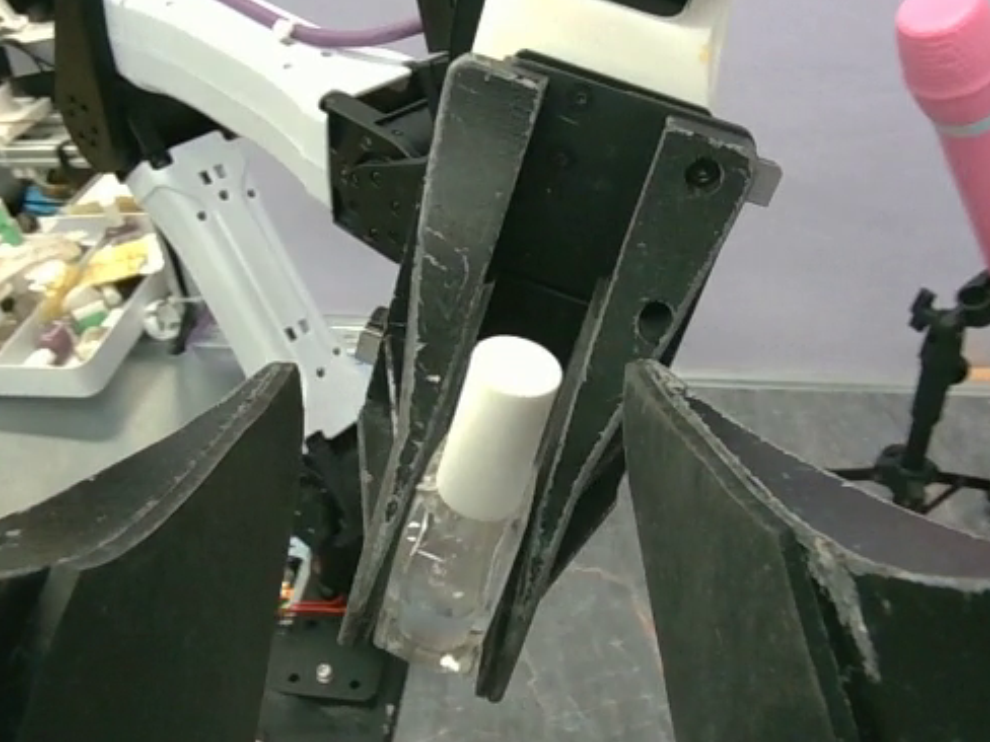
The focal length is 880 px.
Prompt: What's the straight-line gap from fingertip to the bottle at <455, 554>? Measure in cm.
Response: 3.5 centimeters

Prompt: How far is the white cap at <510, 388> laterally from where the fingertips are? Measure in cm.
Response: 0.8 centimeters to the right

